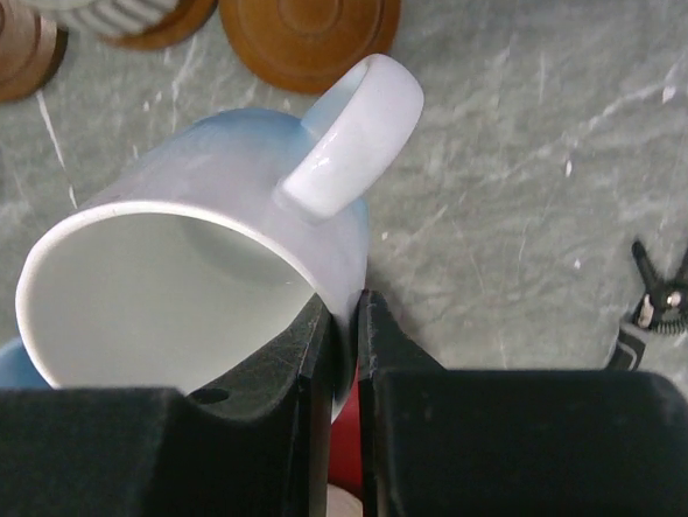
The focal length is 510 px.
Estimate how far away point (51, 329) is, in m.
0.14
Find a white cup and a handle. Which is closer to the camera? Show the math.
White cup: at (169, 295), depth: about 17.9 cm
Handle: at (350, 133), depth: about 11.7 cm
Compare the depths: 11.7 < 17.9
Answer: handle
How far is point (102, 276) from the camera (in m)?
0.15
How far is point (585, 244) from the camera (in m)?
0.34
